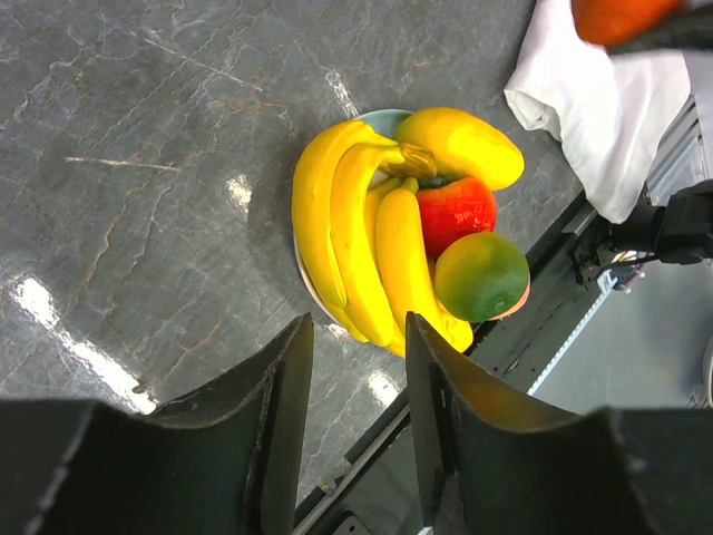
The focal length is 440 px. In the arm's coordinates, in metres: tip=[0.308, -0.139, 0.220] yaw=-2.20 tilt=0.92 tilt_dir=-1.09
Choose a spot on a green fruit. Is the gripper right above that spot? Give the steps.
Green fruit: at (481, 281)
Where the gripper would land: (219, 273)
Offset right in the image: about 0.165 m
Offset up in the image: about -0.005 m
Image right, in the arm's axes = (cos(yaw), sin(yaw)) = (cos(-2.20), sin(-2.20)) = (-0.589, -0.808)
Image up, in the arm's axes = (-sin(yaw), cos(yaw)) = (0.808, -0.589)
Move = offset right * image right + offset up * image up = 0.165 * (-0.589, -0.808) + (-0.005) * (0.808, -0.589) = (-0.101, -0.130) m
New position = tip + move = (0.308, -0.139) + (-0.101, -0.130) = (0.207, -0.269) m
Length of the move = sqrt((-0.101)^2 + (-0.130)^2) = 0.165 m
Lined up (within 0.02 m)? 0.165 >= 0.02, so no
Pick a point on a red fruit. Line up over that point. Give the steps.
Red fruit: at (461, 208)
Where the gripper would land: (219, 273)
Offset right in the image: about 0.177 m
Offset up in the image: about 0.049 m
Image right, in the arm's axes = (cos(yaw), sin(yaw)) = (cos(-2.20), sin(-2.20)) = (-0.589, -0.808)
Image up, in the arm's axes = (-sin(yaw), cos(yaw)) = (0.808, -0.589)
Move = offset right * image right + offset up * image up = 0.177 * (-0.589, -0.808) + 0.049 * (0.808, -0.589) = (-0.065, -0.172) m
New position = tip + move = (0.308, -0.139) + (-0.065, -0.172) = (0.243, -0.311) m
Length of the move = sqrt((-0.065)^2 + (-0.172)^2) = 0.184 m
Already lined up (within 0.02 m)? 0.184 >= 0.02, so no
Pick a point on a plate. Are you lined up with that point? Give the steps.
Plate: at (384, 122)
Where the gripper would land: (219, 273)
Offset right in the image: about 0.142 m
Offset up in the image: about 0.127 m
Image right, in the arm's axes = (cos(yaw), sin(yaw)) = (cos(-2.20), sin(-2.20)) = (-0.589, -0.808)
Image up, in the arm's axes = (-sin(yaw), cos(yaw)) = (0.808, -0.589)
Move = offset right * image right + offset up * image up = 0.142 * (-0.589, -0.808) + 0.127 * (0.808, -0.589) = (0.019, -0.190) m
New position = tip + move = (0.308, -0.139) + (0.019, -0.190) = (0.327, -0.329) m
Length of the move = sqrt(0.019^2 + (-0.190)^2) = 0.191 m
Lined up (within 0.02 m)? 0.191 >= 0.02, so no
